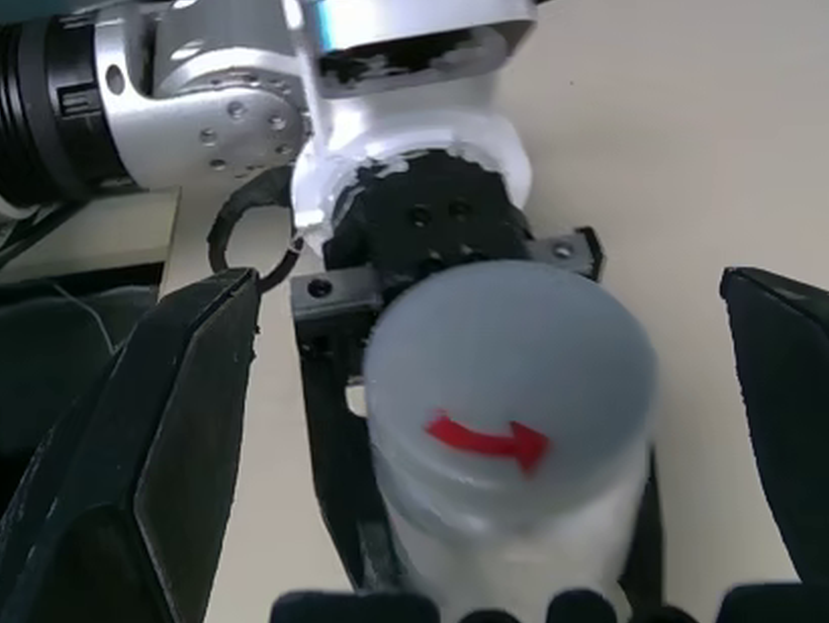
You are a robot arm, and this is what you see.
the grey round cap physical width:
4.5 cm.
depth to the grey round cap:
12.5 cm.
